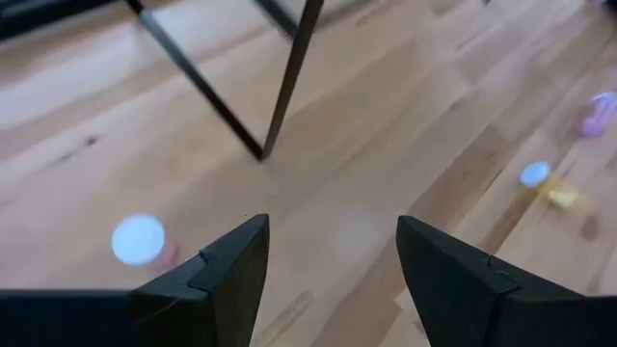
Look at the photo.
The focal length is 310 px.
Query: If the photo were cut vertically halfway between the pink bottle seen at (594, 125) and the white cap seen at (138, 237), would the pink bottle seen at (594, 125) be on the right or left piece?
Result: right
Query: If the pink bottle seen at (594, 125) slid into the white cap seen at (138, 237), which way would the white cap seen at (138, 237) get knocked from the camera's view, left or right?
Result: left
